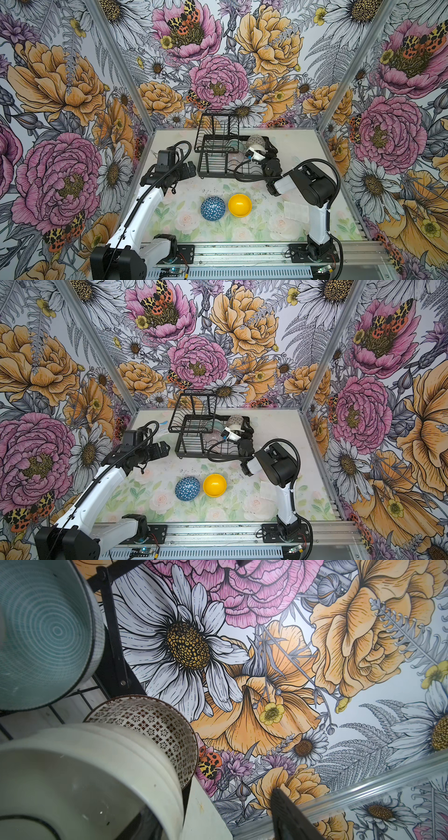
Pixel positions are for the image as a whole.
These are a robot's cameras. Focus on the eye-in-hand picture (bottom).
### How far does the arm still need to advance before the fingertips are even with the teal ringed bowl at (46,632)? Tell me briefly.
Roughly 0.085 m ahead of the tips.

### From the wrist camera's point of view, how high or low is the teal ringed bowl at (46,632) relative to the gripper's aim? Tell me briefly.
Looks like 0.082 m up.

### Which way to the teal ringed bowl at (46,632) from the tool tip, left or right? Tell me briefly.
Left for the teal ringed bowl at (46,632).

